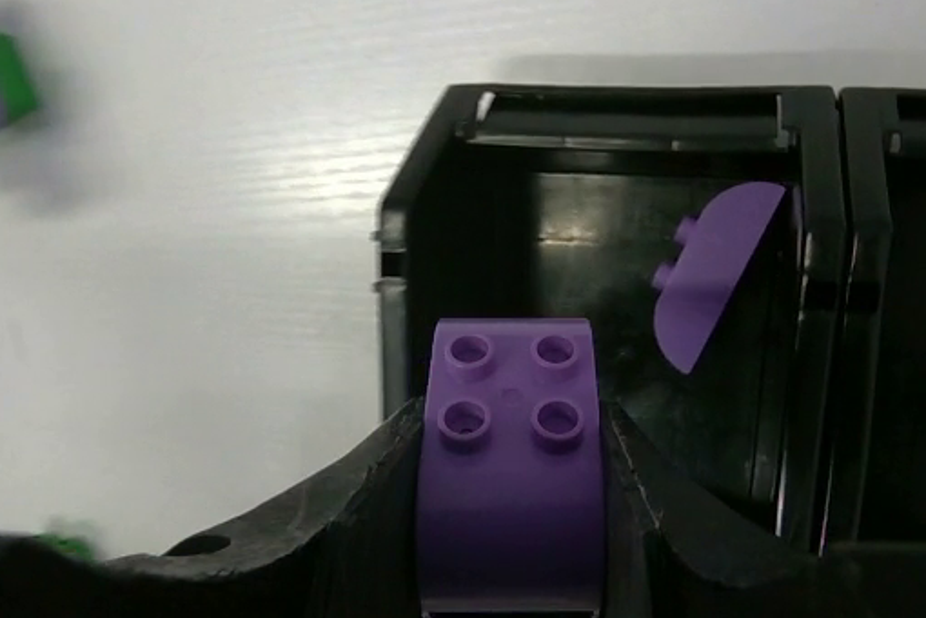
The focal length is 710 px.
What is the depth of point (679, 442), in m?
0.260
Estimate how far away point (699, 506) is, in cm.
9.0
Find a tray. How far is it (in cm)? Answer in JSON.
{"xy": [609, 102], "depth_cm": 21.4}
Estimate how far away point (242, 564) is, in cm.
6.7
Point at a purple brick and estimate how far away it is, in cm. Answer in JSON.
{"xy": [509, 489], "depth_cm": 11.9}
